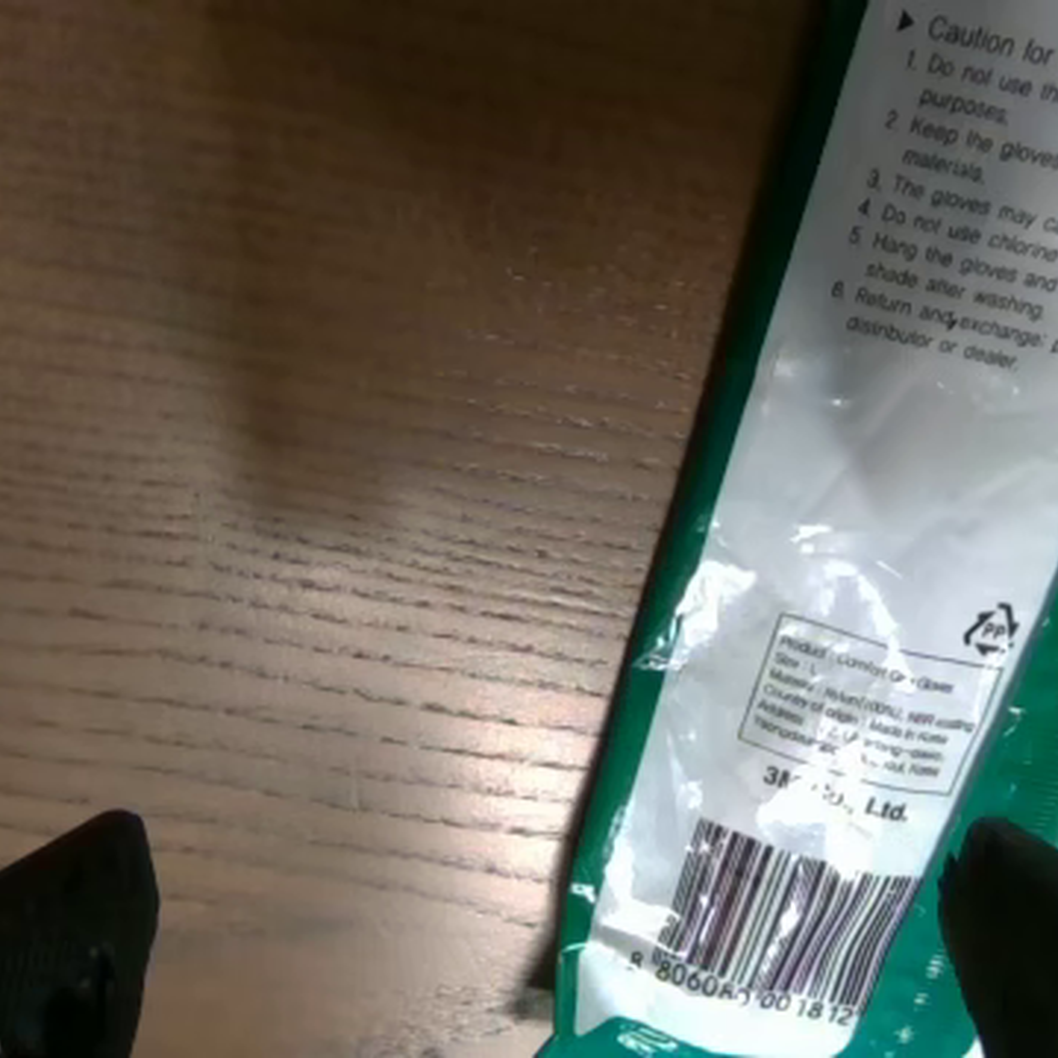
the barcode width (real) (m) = 0.036
